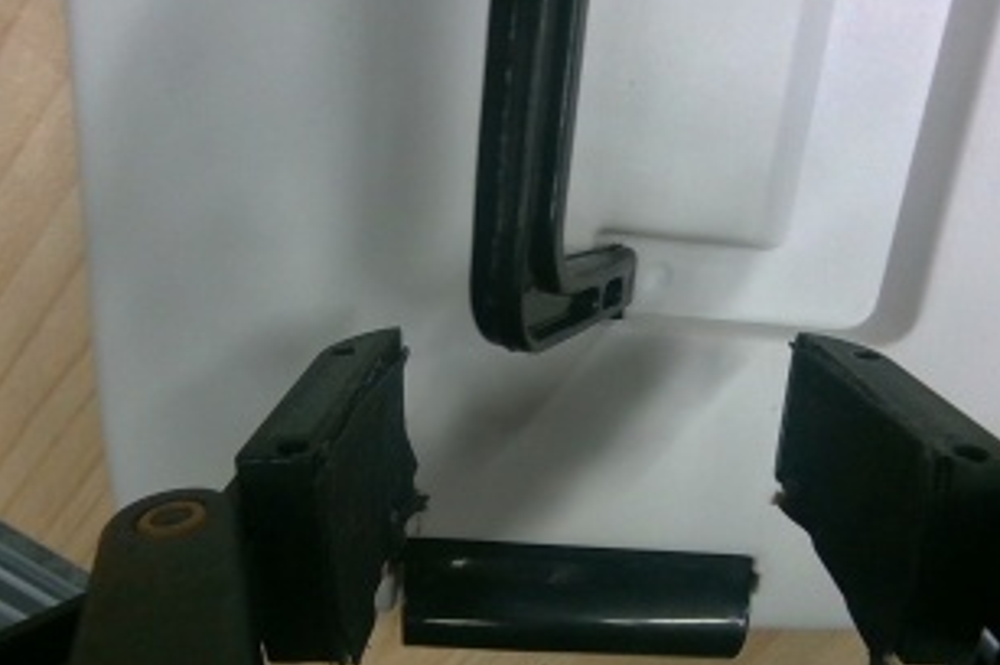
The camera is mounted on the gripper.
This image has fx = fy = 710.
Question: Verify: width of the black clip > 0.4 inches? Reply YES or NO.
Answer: YES.

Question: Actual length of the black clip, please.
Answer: Looks like 2.7 inches.

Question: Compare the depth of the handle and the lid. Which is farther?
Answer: That would be the lid.

